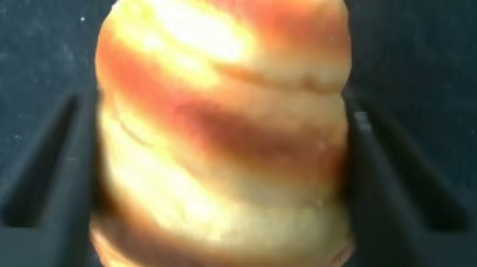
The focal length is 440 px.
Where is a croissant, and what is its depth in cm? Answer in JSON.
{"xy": [220, 230], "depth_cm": 8.8}
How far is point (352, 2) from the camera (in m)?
0.121
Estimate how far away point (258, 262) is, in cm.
9.0
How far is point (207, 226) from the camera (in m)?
0.088
